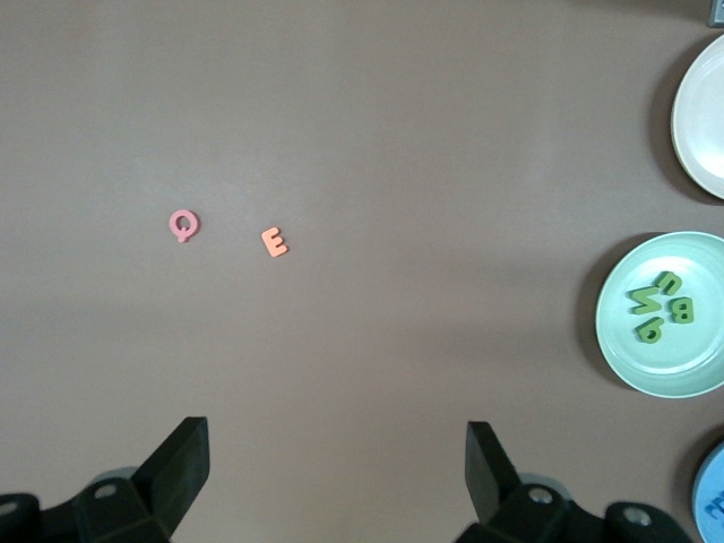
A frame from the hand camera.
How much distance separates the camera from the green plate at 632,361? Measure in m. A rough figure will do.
Approximately 0.53m
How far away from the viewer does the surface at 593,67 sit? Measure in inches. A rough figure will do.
Approximately 20in
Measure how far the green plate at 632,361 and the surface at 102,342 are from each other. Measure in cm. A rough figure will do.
Approximately 65cm
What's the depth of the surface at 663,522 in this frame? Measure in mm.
Approximately 93mm
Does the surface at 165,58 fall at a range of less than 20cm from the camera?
No
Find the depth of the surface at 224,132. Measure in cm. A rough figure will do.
Approximately 52cm
